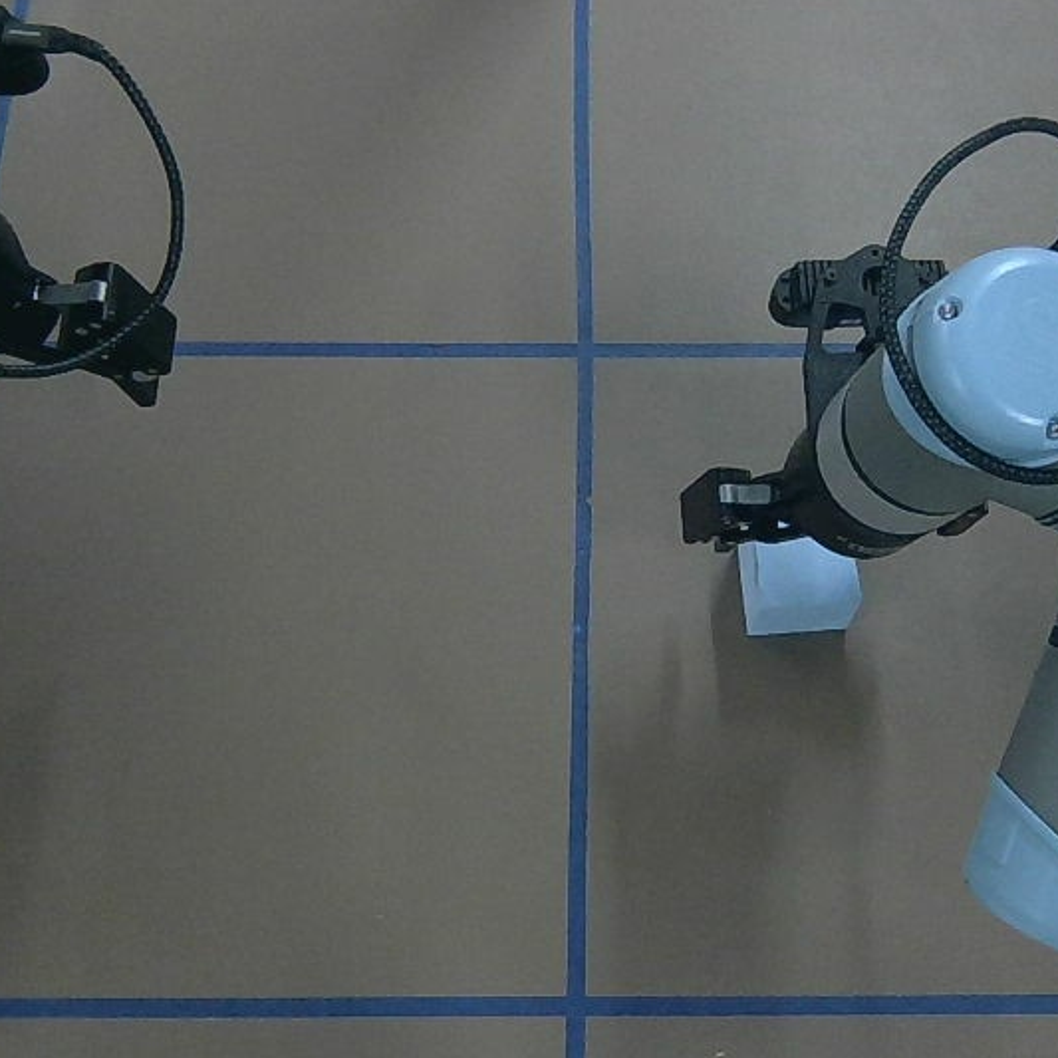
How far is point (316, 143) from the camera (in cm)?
95.1
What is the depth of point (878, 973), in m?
0.765
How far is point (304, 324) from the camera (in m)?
0.901
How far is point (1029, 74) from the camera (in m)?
0.979
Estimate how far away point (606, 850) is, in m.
0.785
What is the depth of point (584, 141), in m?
0.957
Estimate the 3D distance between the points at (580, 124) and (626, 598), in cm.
34.8
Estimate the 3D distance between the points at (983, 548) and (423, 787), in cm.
36.8
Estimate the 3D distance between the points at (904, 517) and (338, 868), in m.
0.398
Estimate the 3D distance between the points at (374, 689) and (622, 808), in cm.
16.2
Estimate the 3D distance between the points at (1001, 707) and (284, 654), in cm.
42.6
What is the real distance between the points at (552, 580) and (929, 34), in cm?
48.5
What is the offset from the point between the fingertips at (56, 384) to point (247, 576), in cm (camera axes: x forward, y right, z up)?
17.0, 4.8, -10.1
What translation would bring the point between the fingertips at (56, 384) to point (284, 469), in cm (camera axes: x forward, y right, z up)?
19.2, 6.5, -3.5
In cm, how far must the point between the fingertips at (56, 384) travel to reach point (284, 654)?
22.3
